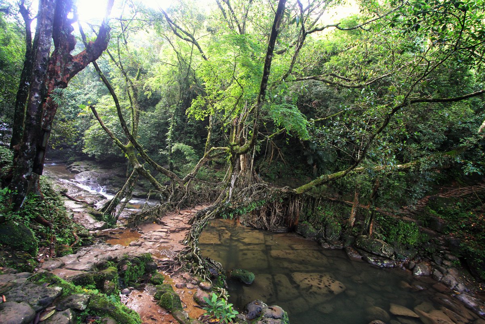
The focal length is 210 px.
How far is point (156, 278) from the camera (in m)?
3.953
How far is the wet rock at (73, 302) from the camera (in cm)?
200.8
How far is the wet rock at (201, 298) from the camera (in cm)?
394.9
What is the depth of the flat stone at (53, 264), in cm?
303.5
